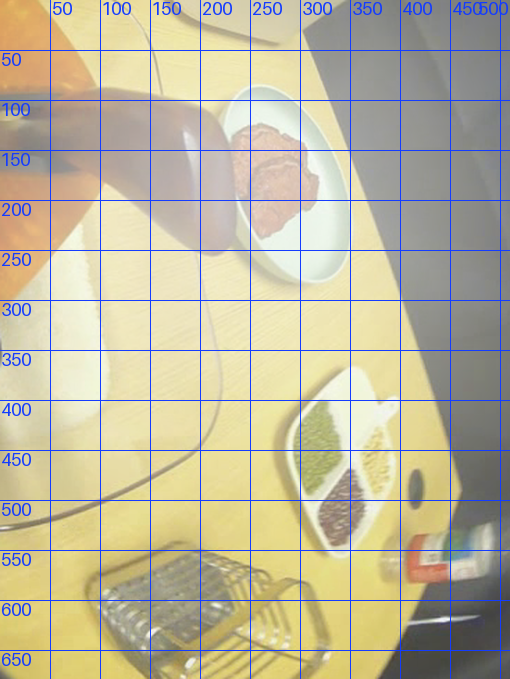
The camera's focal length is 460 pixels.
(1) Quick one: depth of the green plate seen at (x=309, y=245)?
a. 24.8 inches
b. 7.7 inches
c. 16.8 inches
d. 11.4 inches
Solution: c.
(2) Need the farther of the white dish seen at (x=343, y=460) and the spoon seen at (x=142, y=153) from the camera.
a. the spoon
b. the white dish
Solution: b.
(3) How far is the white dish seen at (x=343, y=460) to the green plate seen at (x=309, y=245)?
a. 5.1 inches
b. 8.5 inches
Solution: b.
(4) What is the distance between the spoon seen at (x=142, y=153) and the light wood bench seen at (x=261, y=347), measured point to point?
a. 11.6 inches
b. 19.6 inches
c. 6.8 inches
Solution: a.
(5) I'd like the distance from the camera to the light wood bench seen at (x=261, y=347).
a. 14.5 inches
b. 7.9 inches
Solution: a.
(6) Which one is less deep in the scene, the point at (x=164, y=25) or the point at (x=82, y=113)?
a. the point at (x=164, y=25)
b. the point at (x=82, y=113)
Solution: b.
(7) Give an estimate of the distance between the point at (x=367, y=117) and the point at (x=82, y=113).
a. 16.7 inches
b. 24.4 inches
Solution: b.
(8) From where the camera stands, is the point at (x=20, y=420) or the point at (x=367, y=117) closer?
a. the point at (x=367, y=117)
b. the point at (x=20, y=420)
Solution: b.
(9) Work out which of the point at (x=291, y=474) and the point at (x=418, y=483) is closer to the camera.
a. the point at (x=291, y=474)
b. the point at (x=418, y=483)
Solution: a.
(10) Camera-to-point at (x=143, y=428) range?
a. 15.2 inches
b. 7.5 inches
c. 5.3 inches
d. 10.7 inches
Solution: d.
